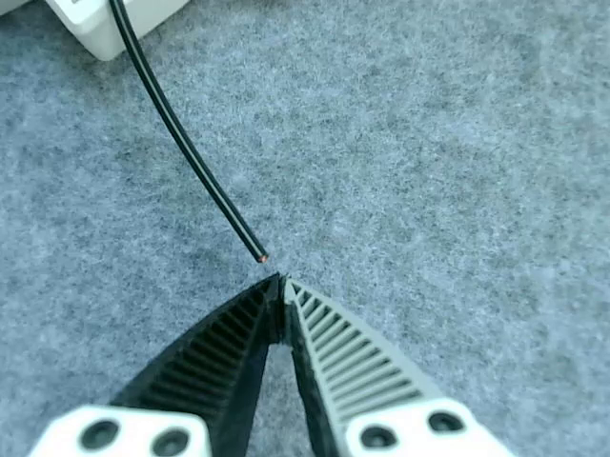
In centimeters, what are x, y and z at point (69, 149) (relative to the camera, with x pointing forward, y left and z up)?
(15.7, 8.6, 2.9)

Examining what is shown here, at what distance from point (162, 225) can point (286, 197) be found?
0.045 m

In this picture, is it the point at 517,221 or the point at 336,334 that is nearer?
the point at 336,334

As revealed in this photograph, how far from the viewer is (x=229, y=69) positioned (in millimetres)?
161

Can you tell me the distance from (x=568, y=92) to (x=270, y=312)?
13.7 centimetres

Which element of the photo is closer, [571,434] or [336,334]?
[336,334]

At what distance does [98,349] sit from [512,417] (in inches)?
5.60

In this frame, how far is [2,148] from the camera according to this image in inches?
6.17

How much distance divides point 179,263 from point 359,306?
6.5cm

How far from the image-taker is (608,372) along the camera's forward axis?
0.486 feet

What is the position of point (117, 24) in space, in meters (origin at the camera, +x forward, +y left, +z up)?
(0.138, 0.060, 0.065)

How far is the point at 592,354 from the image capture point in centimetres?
14.9

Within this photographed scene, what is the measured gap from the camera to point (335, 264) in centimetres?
15.2

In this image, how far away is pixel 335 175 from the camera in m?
0.157

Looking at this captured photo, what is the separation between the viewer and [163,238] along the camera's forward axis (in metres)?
0.153

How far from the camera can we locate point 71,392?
0.146m

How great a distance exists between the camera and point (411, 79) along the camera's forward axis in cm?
16.2

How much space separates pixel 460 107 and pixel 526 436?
0.384ft

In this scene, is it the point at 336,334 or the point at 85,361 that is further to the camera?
the point at 85,361

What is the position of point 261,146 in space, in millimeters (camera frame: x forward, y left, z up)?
(158, 16, 30)

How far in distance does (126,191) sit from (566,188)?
0.522 ft
